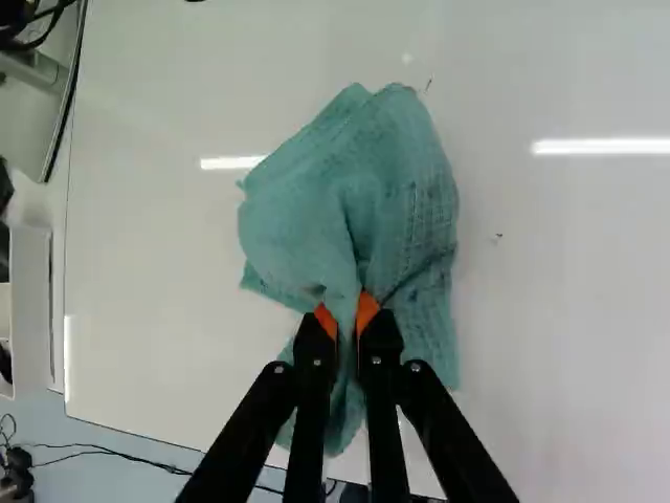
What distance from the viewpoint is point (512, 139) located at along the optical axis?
185 mm

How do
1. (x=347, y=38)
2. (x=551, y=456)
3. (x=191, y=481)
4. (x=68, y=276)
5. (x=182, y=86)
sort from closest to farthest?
(x=191, y=481), (x=551, y=456), (x=347, y=38), (x=182, y=86), (x=68, y=276)

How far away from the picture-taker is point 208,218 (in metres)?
0.244

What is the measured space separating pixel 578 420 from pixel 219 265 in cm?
31.4

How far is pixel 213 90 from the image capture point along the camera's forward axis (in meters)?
0.247

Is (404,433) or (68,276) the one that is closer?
(404,433)

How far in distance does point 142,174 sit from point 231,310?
0.179 metres

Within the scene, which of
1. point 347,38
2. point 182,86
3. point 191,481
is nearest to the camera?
point 191,481

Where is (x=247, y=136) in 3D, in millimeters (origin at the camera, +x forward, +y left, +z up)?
(237, 91, 117)

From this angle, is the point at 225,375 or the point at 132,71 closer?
the point at 225,375

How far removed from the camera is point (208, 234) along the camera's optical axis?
244 mm

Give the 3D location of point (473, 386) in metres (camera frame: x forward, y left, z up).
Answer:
(0.187, -0.098, -0.095)

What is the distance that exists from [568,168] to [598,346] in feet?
0.419

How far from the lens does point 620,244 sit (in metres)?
0.168

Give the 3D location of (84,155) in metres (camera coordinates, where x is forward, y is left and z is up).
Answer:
(0.287, 0.307, 0.123)

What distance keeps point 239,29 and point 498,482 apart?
373 millimetres

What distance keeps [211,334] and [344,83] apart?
0.854ft

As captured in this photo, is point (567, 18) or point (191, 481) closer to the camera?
point (191, 481)

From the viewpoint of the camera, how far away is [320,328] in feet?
0.417

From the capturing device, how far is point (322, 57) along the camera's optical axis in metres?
0.221

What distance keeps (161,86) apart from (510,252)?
374mm

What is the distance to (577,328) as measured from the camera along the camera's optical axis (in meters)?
0.173

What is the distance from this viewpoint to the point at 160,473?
49.40 inches
